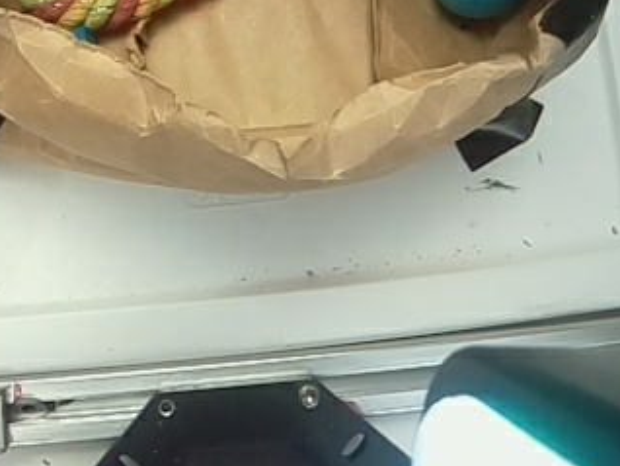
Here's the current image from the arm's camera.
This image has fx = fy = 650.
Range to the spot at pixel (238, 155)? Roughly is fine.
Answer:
0.17 metres or so.
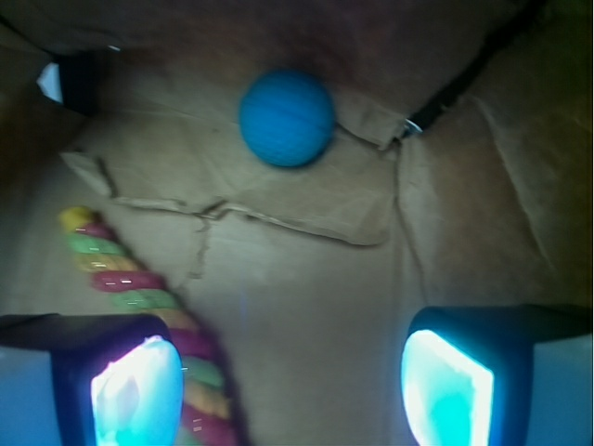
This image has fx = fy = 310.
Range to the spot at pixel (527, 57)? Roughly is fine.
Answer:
0.07 metres or so.
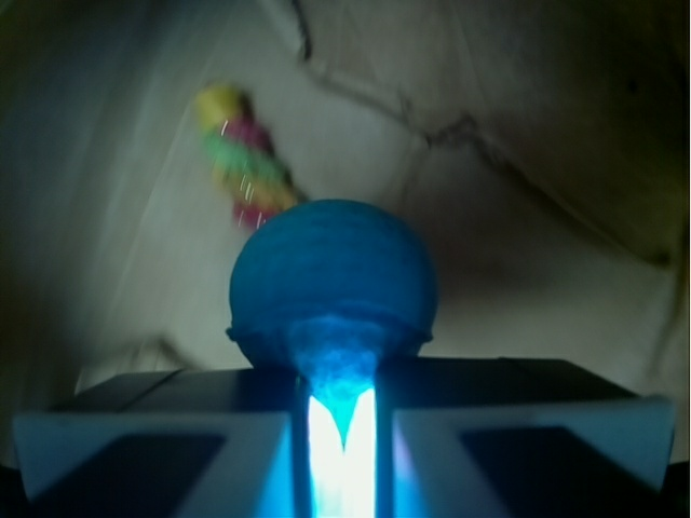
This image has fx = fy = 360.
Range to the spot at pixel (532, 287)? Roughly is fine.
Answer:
0.11 metres or so.
